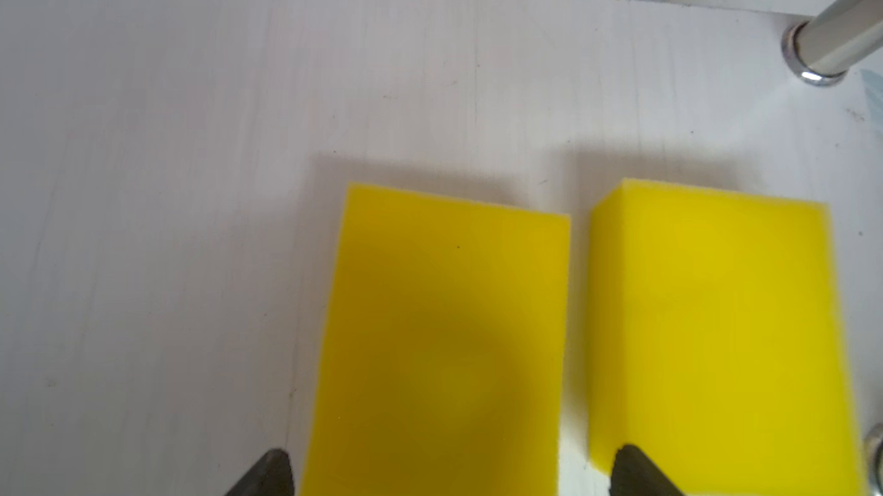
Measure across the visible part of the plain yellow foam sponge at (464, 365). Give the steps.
Actual size ≈ 6.8 cm
Edge pixels: (323, 344), (561, 380)
Apparent size = √((561 − 323)² + (380 − 344)²) = 241 px
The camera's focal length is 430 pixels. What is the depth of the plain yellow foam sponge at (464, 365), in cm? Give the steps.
Depth = focal length × actual size / apparent size = 430 × 6.8 / 241 = 12.1 cm
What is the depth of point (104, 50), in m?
0.16
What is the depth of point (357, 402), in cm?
11.6
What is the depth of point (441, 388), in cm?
11.9
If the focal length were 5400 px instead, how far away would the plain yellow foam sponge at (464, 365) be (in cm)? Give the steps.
Depth = focal length × actual size / apparent size = 5400 × 6.8 / 241 = 152.4 cm
